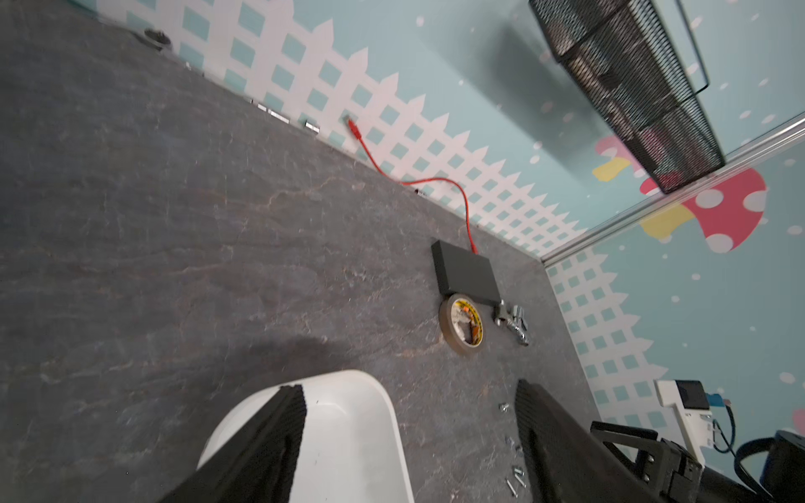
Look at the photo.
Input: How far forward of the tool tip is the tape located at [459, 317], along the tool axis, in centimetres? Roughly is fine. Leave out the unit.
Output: 33
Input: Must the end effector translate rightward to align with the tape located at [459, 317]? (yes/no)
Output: Yes
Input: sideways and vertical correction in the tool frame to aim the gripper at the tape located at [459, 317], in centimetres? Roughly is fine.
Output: 10 right, then 25 down
